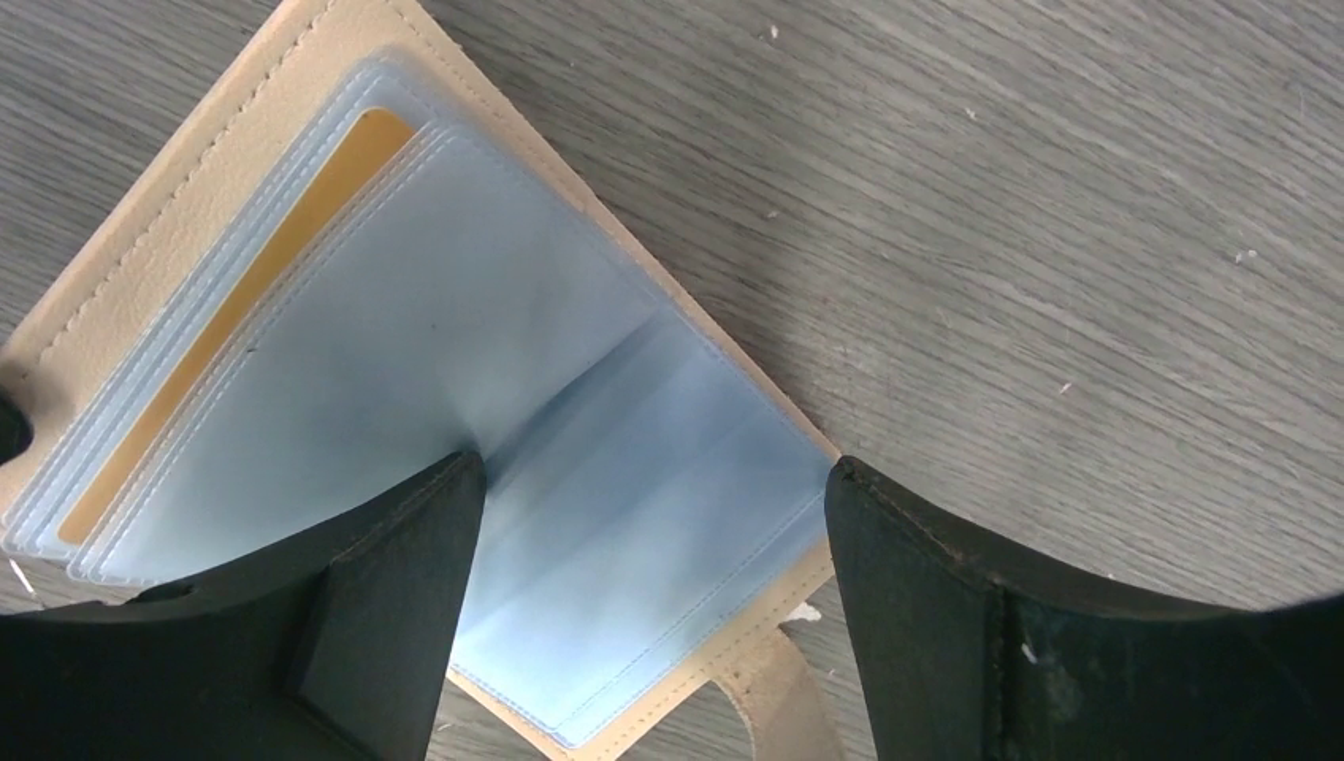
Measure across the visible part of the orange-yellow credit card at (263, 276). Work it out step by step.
Actual size ≈ 8.4 cm
Edge pixels: (57, 532), (395, 114)
Size in the image = √((395 - 57)² + (532 - 114)²) = 538 px
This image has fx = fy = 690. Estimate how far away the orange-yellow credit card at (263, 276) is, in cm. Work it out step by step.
Depth = focal length · actual size / size in the image = 690 · 8.4 / 538 = 10.8 cm
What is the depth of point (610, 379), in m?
0.14
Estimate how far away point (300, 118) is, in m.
0.09
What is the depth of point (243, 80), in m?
0.09
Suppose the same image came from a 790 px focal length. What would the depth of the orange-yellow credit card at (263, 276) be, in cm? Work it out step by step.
Depth = focal length · actual size / size in the image = 790 · 8.4 / 538 = 12.3 cm
